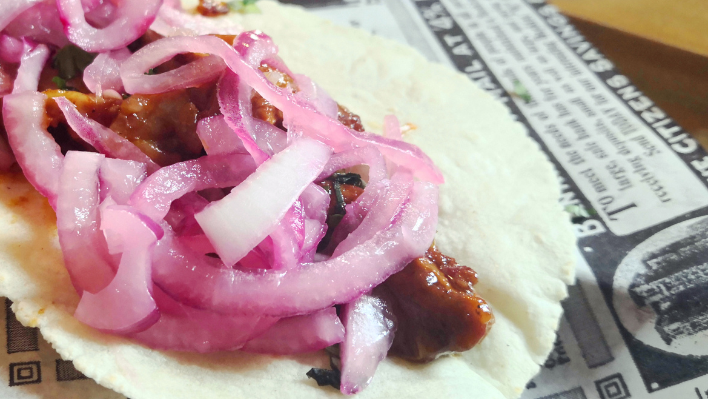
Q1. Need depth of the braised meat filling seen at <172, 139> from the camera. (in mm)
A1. Depth: 180 millimetres.

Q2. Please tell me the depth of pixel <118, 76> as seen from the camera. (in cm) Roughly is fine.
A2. That's 19 centimetres.

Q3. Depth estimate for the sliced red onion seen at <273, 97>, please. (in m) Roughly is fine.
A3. Roughly 0.17 metres.

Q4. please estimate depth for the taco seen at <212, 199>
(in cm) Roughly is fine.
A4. 17 centimetres, roughly.

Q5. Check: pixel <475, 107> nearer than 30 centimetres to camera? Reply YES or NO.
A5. YES.

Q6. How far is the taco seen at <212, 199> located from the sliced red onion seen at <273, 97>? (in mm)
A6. They're about 21 millimetres apart.

